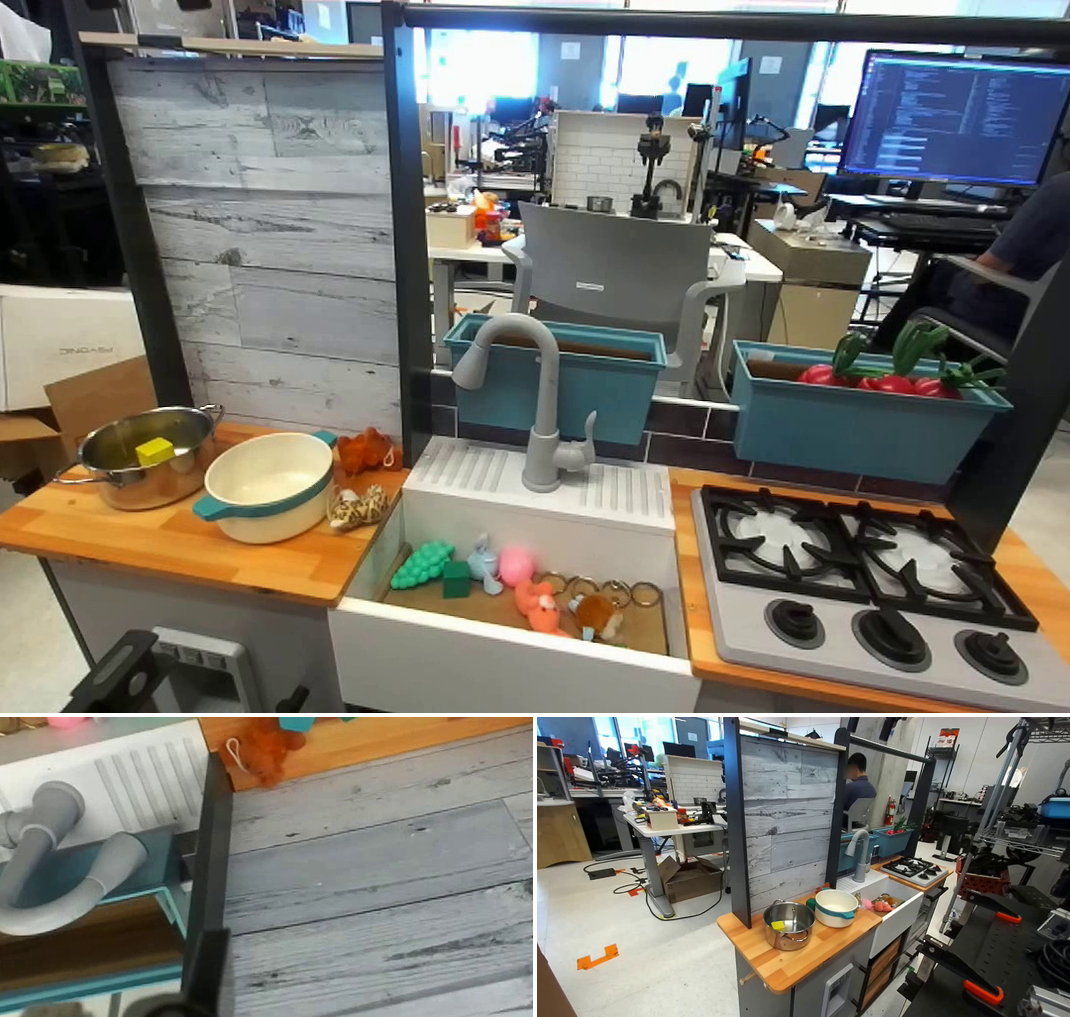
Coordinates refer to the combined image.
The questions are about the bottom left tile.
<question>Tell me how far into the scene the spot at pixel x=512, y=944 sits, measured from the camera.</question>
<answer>around 38.8 cm</answer>
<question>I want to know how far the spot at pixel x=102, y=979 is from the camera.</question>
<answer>around 57.8 cm</answer>
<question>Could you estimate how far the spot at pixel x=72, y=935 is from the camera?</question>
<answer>around 60.9 cm</answer>
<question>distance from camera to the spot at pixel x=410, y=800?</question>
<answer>around 55.4 cm</answer>
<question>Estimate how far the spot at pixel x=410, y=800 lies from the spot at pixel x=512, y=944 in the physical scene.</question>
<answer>around 19.9 cm</answer>
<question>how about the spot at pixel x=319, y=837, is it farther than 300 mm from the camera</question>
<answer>yes</answer>
